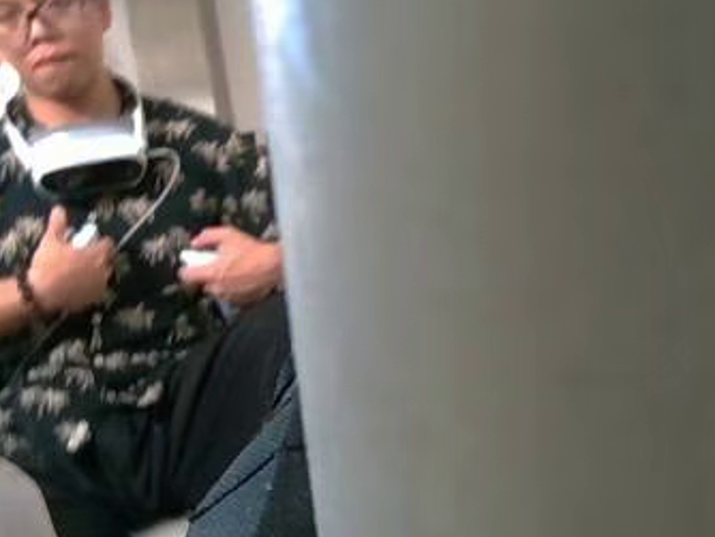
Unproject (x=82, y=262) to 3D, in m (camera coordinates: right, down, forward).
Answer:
(-0.333, -0.010, 1.119)

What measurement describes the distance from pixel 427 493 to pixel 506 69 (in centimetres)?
2.8

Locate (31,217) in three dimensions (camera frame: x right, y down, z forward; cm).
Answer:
(-42.1, -6.9, 119.5)

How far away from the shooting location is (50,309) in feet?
3.69

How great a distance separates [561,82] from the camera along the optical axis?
0.04 m

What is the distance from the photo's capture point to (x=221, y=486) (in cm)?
8.1

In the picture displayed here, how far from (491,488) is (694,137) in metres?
0.03

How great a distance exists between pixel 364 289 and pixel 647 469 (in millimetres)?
20

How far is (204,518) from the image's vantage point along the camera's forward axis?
7.8 centimetres

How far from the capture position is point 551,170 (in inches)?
1.76

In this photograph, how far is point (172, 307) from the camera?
46.38 inches

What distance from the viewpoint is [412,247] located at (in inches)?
2.01

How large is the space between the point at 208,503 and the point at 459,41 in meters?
0.05

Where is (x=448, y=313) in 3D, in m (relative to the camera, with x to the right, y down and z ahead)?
(0.005, 0.003, 0.051)

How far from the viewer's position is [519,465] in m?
0.05

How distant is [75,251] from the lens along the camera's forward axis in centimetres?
112.2
